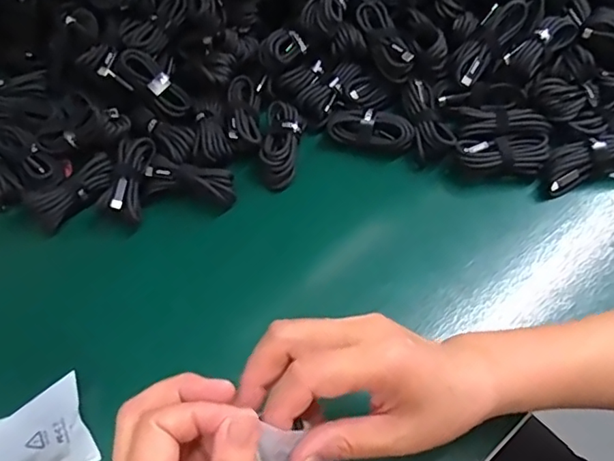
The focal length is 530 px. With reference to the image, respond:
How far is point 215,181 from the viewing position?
1.429 ft

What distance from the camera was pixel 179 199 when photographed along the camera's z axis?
460mm

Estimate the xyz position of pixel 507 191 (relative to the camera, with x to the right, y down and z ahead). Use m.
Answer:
(0.174, -0.034, 0.458)

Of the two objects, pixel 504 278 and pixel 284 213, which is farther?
pixel 284 213

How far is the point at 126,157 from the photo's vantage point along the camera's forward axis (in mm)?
453

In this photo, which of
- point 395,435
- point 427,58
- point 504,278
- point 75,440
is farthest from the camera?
point 427,58

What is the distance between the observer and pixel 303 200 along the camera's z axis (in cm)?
47.5

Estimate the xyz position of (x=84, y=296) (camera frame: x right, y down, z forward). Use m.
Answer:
(-0.180, 0.053, 0.428)

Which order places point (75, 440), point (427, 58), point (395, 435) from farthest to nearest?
point (427, 58)
point (75, 440)
point (395, 435)

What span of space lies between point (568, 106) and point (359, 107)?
0.18 meters

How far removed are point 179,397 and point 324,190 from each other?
10.49 inches

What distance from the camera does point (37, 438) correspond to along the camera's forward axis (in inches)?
13.56

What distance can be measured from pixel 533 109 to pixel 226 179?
273 mm

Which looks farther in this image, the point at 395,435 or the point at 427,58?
the point at 427,58

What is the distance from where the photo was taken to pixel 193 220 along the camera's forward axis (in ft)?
1.52

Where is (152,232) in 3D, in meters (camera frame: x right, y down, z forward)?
(-0.133, 0.001, 0.455)

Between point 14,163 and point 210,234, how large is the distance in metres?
0.18

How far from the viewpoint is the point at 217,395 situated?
248mm

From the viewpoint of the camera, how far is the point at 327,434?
0.827 ft

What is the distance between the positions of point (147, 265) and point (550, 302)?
1.082 feet

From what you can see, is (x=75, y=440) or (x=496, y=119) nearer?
(x=75, y=440)

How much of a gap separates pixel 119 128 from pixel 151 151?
3.2cm

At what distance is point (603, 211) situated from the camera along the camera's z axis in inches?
17.64
